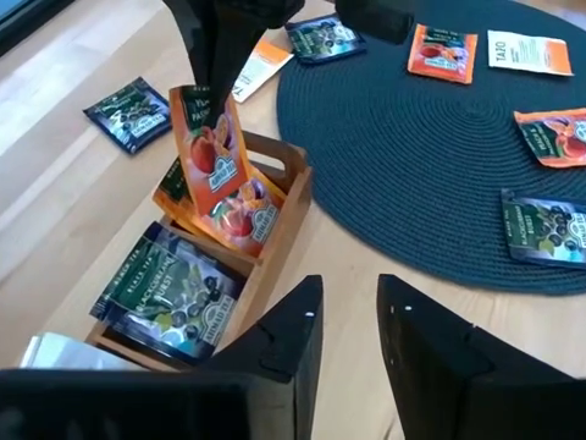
[request] which one is more distant the spot at (420, 346) or the spot at (513, 93)
[reply] the spot at (513, 93)
[request] How far into the scene is the spot at (275, 363), counting from the camera?
[reply] 62 mm
[request] Is it the spot at (575, 268) or the spot at (470, 144) that's farther from the camera?
[reply] the spot at (470, 144)
[request] Camera distance of the spot at (553, 274)?
[reply] 292 mm
[request] How far is the spot at (184, 147) from where the picture was taken?
[reply] 221 mm
[request] Between the spot at (553, 274) and the spot at (575, 268), how far is it?
[reply] 17 mm
